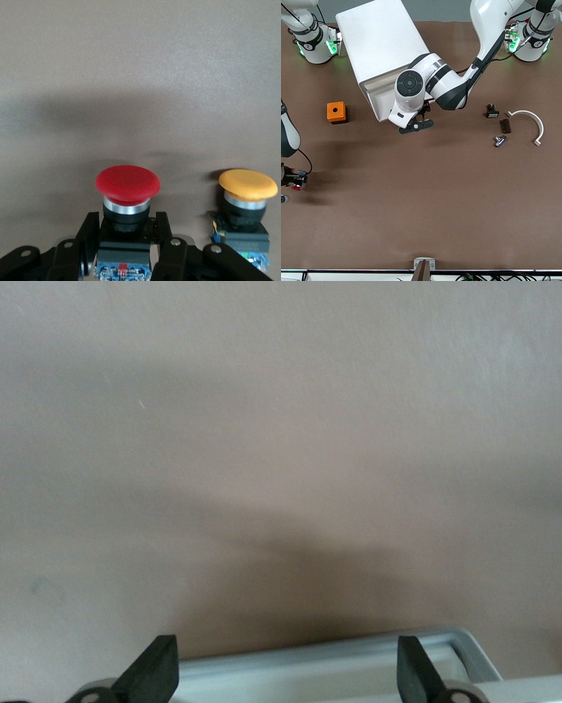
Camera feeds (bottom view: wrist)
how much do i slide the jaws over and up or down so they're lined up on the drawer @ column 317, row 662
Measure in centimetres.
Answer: 1.6 right and 6.8 down
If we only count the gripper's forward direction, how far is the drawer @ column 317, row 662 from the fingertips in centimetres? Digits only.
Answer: 13.3
